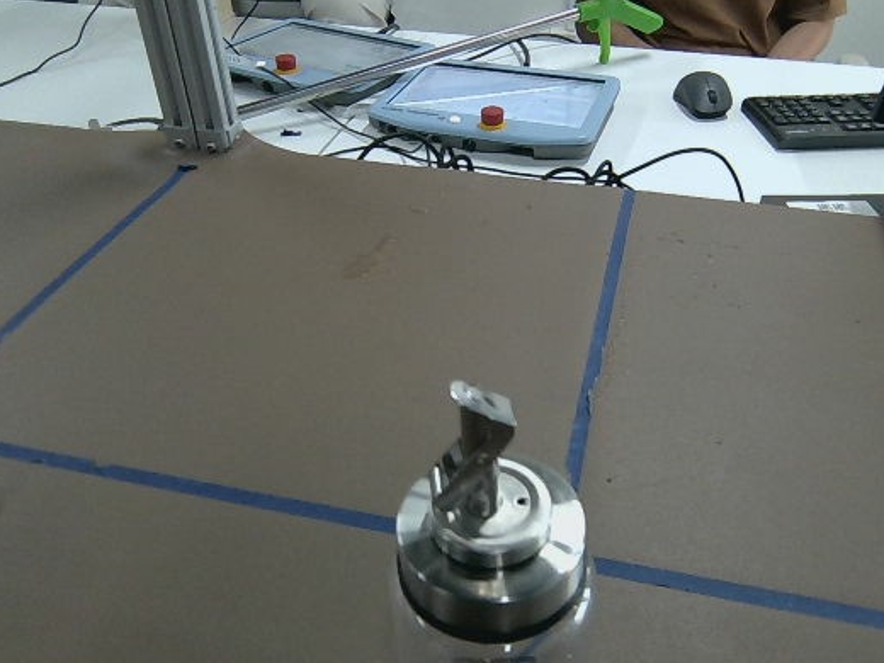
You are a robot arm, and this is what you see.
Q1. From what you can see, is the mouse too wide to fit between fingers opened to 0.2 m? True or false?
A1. False.

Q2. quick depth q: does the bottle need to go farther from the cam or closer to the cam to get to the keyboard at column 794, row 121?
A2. Farther.

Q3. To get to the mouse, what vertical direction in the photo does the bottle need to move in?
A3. Up.

